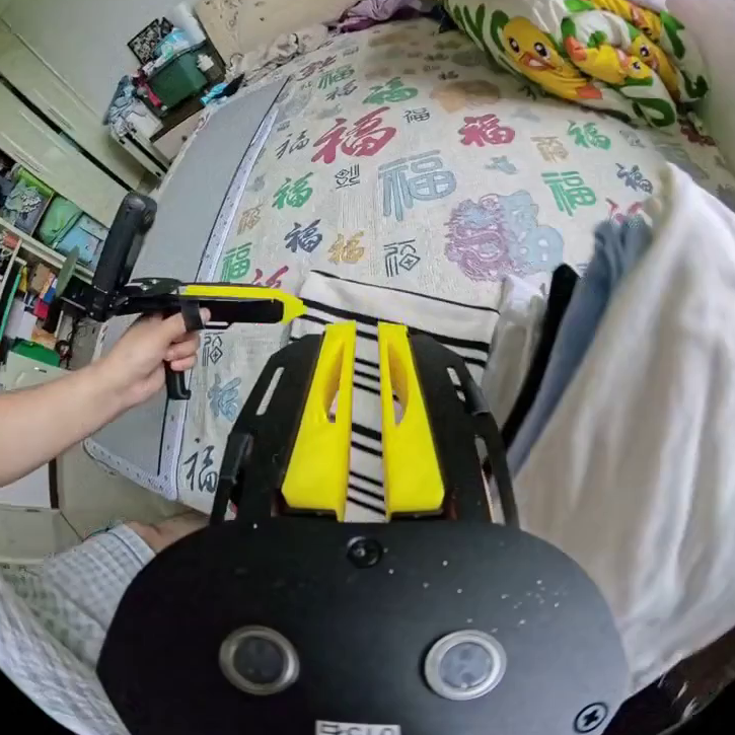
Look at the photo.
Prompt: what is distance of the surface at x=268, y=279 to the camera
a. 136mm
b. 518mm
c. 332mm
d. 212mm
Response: b

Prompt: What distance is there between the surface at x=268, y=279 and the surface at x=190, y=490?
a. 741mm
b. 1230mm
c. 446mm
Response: c

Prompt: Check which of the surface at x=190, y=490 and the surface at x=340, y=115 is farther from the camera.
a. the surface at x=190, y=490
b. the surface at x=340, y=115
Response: b

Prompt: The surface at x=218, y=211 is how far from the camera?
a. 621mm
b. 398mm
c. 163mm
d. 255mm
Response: a

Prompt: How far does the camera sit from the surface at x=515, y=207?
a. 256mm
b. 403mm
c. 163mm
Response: b

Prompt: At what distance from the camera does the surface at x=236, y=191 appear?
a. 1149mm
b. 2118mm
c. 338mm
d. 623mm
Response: d

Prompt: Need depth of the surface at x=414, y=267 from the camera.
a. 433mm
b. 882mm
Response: a

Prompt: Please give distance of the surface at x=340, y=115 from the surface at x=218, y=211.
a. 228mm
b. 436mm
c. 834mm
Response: b

